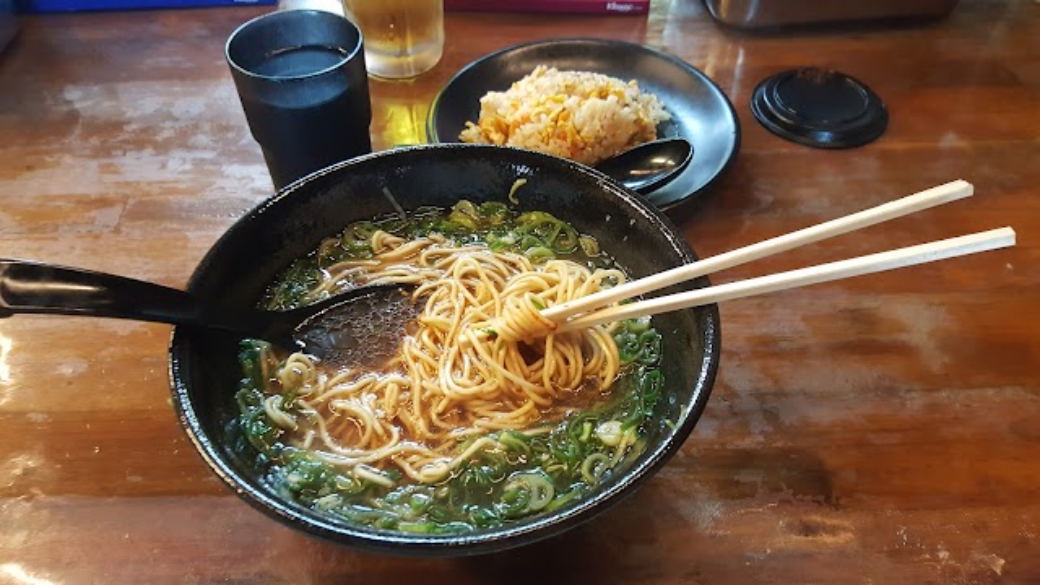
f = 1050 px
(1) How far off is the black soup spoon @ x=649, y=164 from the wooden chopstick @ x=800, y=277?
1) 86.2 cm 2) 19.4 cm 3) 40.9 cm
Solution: 2)
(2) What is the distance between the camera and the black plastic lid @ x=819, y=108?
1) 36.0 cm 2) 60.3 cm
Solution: 2)
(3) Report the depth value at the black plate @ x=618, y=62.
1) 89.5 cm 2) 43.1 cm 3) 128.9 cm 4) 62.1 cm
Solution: 4)
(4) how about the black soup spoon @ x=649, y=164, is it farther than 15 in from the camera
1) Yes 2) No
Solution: 1)
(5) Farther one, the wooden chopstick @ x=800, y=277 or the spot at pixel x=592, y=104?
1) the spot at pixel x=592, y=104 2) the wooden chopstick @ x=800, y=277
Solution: 1)
